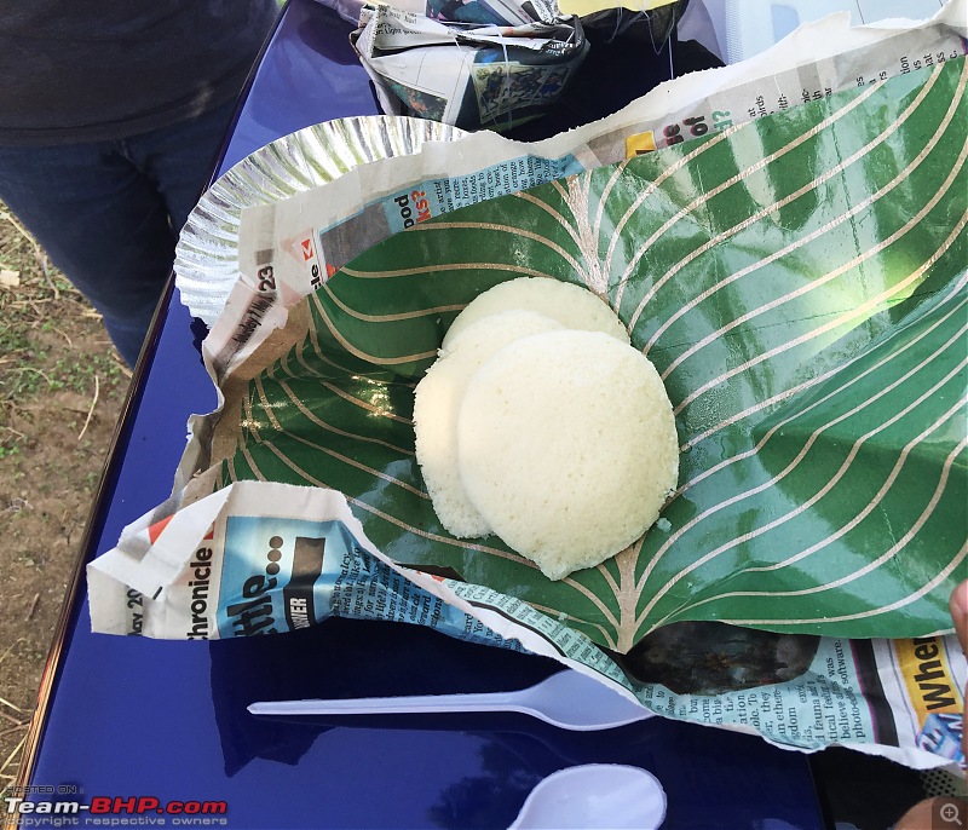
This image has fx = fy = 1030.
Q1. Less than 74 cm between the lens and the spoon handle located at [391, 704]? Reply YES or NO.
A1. YES.

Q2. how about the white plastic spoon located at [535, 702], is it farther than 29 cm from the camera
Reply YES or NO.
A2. YES.

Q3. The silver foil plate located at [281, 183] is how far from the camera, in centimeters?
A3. 50.3 cm.

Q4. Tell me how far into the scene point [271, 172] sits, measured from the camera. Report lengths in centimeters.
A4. 50.5 cm.

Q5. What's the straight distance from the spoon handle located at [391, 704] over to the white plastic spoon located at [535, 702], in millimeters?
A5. 55 mm.

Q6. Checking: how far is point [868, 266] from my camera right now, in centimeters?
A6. 43.1 cm.

